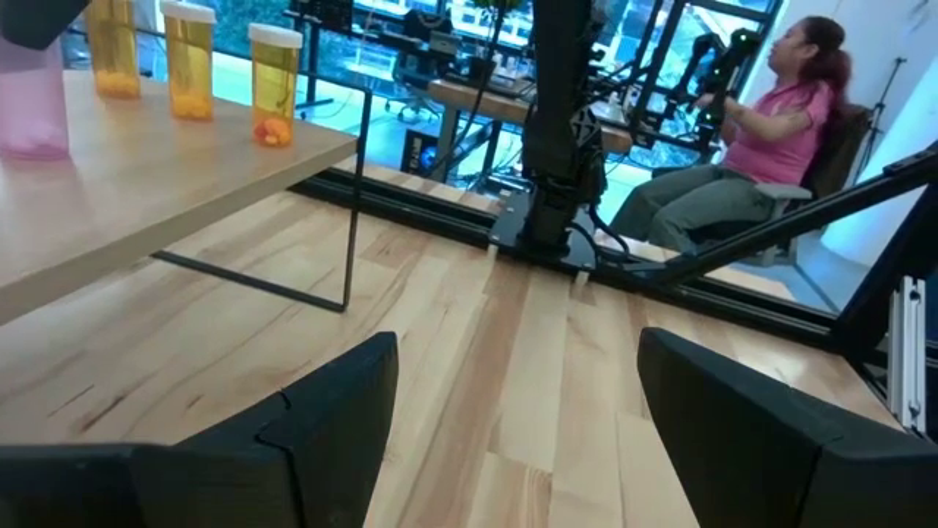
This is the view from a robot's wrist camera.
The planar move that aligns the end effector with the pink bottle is 179 mm to the left and 47 mm up.
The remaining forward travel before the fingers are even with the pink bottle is 92 mm.
